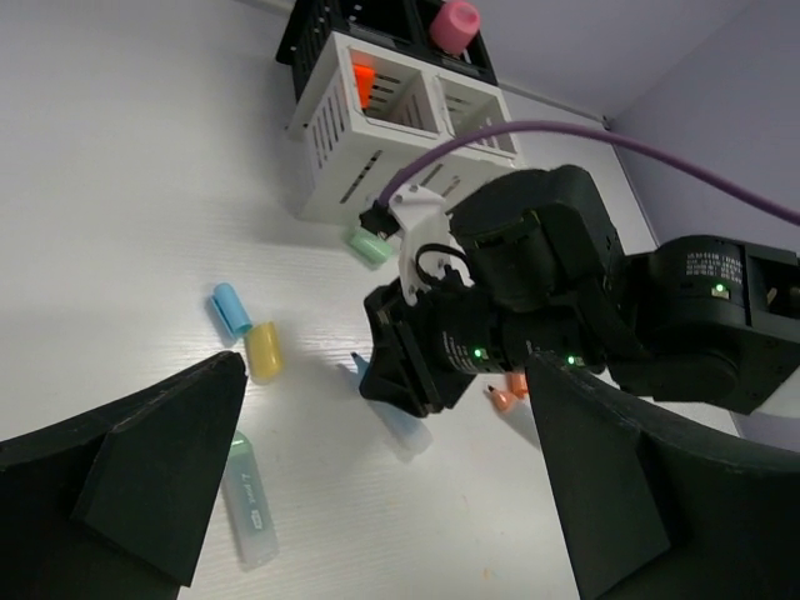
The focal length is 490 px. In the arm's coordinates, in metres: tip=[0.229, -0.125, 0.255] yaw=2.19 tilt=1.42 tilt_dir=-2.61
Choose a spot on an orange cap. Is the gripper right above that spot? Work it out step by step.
Orange cap: at (365, 74)
Going straight down, the gripper lands at: (224, 485)
Gap right in the image: about 0.040 m
Gap up in the image: about 0.324 m
Image right, in the arm's axes = (cos(yaw), sin(yaw)) = (cos(2.19), sin(2.19)) = (-0.580, 0.814)
Image up, in the arm's axes = (-sin(yaw), cos(yaw)) = (-0.814, -0.580)
Move = gap right * image right + gap up * image up = 0.040 * (-0.580, 0.814) + 0.324 * (-0.814, -0.580) = (-0.287, -0.155) m
New position = tip + move = (0.229, -0.125) + (-0.287, -0.155) = (-0.058, -0.280) m
Length of the move = sqrt((-0.287)^2 + (-0.155)^2) = 0.326 m
Lined up (within 0.02 m)? 0.326 >= 0.02, so no
